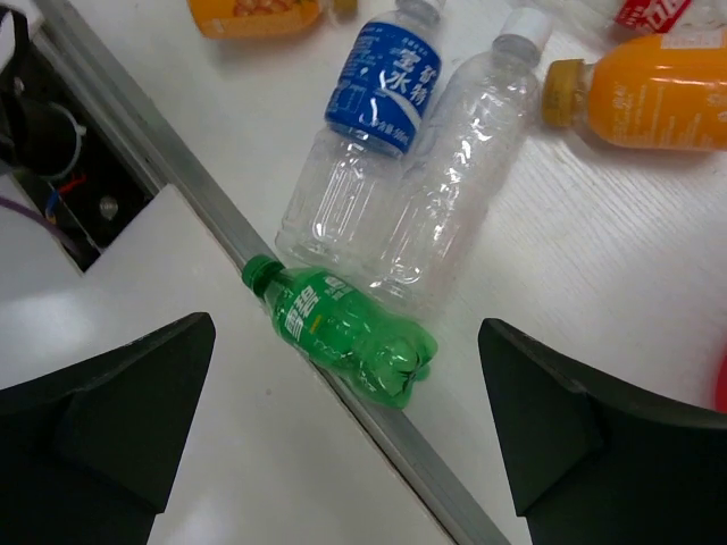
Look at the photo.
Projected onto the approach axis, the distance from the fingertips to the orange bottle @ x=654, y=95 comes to 15.6 cm.
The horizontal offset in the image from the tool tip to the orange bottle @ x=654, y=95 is 16.9 cm right.
